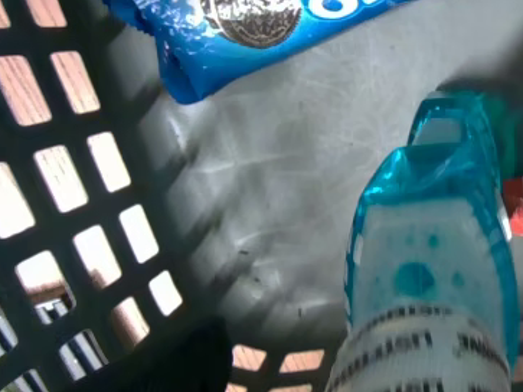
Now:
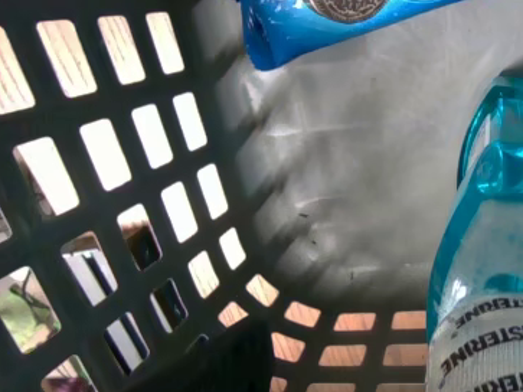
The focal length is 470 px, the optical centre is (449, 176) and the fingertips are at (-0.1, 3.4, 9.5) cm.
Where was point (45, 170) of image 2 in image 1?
out of view
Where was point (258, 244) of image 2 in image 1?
[197, 286]
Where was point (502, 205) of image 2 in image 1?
[394, 208]
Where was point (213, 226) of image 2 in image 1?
[141, 271]
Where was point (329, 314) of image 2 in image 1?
[275, 355]
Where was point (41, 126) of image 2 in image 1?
out of view
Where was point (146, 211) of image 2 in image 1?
[54, 258]
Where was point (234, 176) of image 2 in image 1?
[164, 217]
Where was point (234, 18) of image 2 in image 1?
[150, 53]
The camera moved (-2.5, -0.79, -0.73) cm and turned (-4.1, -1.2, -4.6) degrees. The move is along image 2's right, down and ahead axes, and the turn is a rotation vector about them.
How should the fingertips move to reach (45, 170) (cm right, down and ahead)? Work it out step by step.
In image 1: out of view, so can't triangulate
Depth by eye ≈ 15.2 cm
Right of the camera ≈ -13.3 cm
Down from the camera ≈ -0.2 cm
Offset = (right, down, depth) - fingertips = (-13.3, -0.2, 15.2) - (-0.1, 3.4, 9.5) = (-13.2, -3.6, 5.7) cm
Would closing now pinch that exact spot? no
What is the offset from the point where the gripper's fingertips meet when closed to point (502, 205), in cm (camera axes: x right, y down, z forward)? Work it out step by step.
In image 1: (394, 208)
Lens distortion: small
Without the rotation = (394, 208) rotated by (4.1, 1.2, 4.6) degrees = (403, 170)
Shift in x = 403 - 502 = -99 px
Pixels from centre = 403 - 449 = -46 px
Depth = (focal length * move right - pixels from centre * move ahead) / shift = (470 * (-2.5) - (-46) * (-0.73)) / (-99) = (-1175 - 33.58) / (-99) = -1208.58 / (-99) = 12.2 cm
Right of the camera = (x - centre x) * depth / focal length = (502 - 449) * 12.2 / 470 = 1.4 cm
Down from the camera = (y - centre y) * depth / focal length = (205 - 176) * 12.2 / 470 = 0.8 cm
Offset = (right, down, depth) - fingertips = (1.4, 0.8, 12.2) - (-0.1, 3.4, 9.5) = (1.5, -2.6, 2.7) cm
Would closing now pinch that exact spot? no
